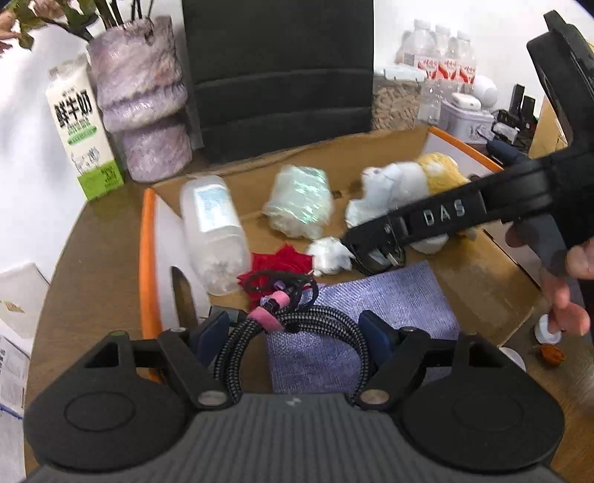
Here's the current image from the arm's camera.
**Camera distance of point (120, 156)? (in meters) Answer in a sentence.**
The range from the camera to point (120, 156) is 0.354 m.

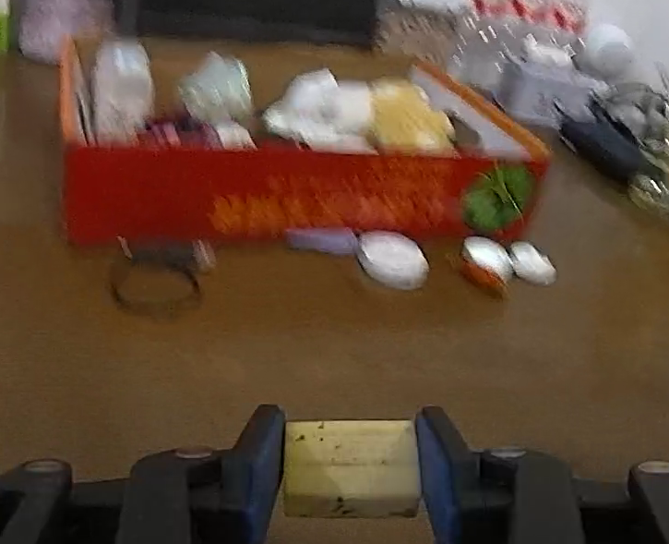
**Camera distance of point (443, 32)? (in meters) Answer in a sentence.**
The range from the camera to point (443, 32) is 0.752 m.

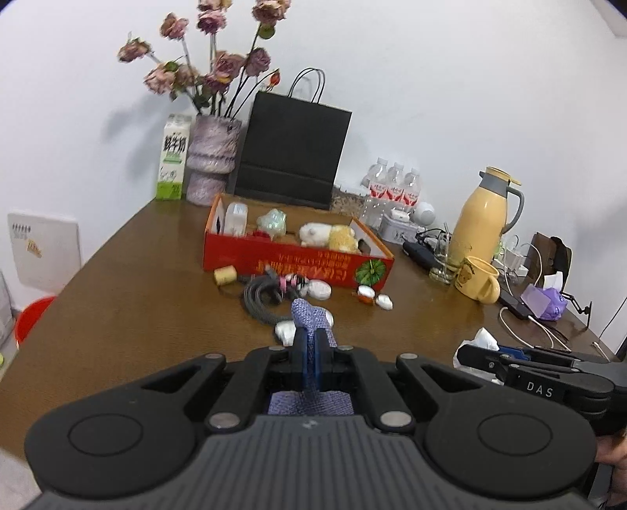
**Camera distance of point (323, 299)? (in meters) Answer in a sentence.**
The range from the camera to point (323, 299) is 0.466 m.

